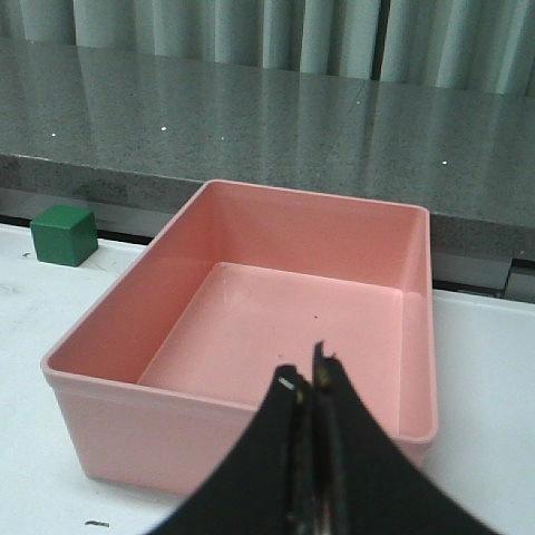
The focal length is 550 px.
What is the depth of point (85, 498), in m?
0.368
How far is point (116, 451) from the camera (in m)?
0.355
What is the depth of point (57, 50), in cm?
114.7
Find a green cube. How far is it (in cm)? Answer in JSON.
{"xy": [64, 231], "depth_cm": 59.1}
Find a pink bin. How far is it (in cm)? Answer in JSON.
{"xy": [260, 272], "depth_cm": 61.5}
